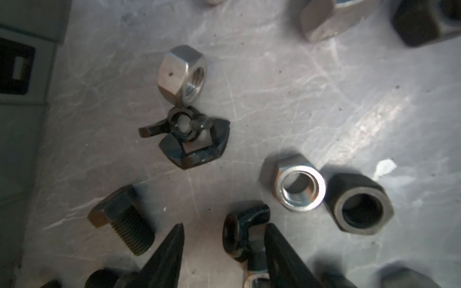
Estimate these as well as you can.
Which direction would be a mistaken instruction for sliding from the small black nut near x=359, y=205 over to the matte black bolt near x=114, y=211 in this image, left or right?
right
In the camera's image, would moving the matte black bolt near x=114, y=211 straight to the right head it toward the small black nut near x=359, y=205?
yes
